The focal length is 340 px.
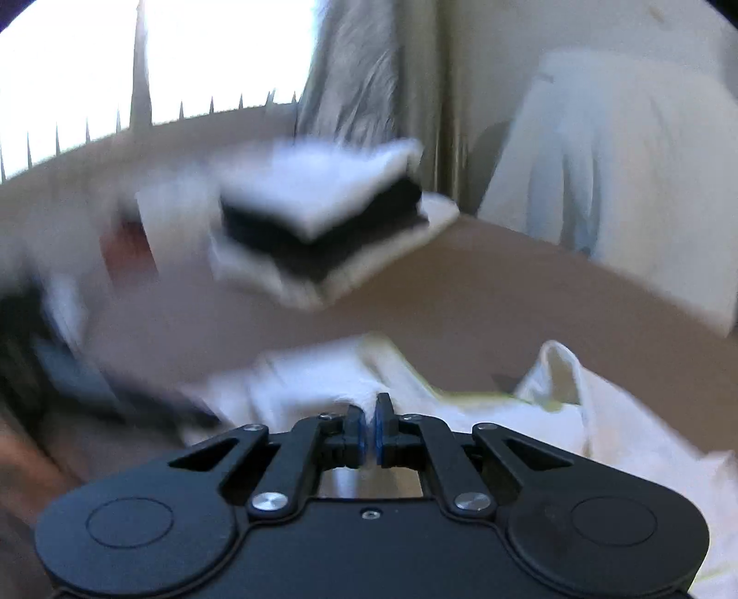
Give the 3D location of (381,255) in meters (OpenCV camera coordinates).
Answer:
(0.026, -0.105, 0.553)

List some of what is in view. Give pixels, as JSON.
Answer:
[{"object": "bright window", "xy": [185, 55]}, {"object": "curtain", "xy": [369, 69]}, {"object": "white garment", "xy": [577, 415]}]

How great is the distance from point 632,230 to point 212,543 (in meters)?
0.975

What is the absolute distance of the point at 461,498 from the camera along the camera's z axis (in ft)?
0.182

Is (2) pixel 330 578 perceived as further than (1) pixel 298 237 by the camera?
No

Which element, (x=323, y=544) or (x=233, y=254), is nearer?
(x=323, y=544)

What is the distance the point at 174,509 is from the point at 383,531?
37 millimetres

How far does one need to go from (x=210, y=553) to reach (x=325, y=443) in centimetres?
5.0

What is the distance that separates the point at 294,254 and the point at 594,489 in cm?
48.2

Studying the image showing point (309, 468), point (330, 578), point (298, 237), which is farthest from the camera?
point (298, 237)

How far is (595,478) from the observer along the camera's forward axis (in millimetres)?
56

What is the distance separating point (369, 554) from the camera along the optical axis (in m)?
0.044

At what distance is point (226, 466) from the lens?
0.214 feet

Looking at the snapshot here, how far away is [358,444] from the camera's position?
0.300 ft

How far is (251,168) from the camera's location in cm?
50.7

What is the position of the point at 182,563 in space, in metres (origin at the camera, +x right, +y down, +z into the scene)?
(-0.027, 0.037, 0.036)

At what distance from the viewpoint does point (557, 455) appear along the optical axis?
70 millimetres

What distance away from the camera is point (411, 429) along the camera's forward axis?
3.77 inches
